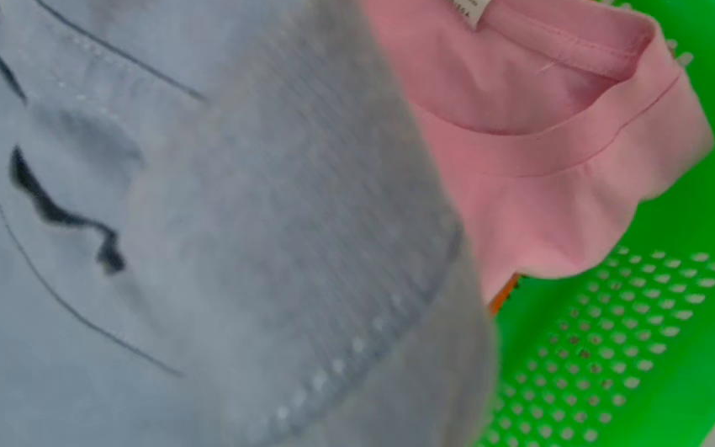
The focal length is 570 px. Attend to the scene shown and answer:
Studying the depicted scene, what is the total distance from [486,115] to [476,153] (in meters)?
0.020

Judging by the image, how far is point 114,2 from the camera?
0.082 m

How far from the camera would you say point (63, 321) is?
0.130m

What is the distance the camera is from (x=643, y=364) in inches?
8.33

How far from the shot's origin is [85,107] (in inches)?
3.62

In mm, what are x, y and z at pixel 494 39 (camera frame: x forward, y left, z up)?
(246, -60, 77)

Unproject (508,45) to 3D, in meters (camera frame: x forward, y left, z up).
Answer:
(0.244, -0.065, 0.073)

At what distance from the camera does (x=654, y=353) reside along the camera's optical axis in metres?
0.212

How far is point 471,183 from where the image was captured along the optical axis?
0.239 metres

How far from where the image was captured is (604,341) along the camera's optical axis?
0.784 feet

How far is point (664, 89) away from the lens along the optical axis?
0.217m

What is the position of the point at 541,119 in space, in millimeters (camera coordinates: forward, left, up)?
(239, -76, 42)

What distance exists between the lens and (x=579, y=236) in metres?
0.224
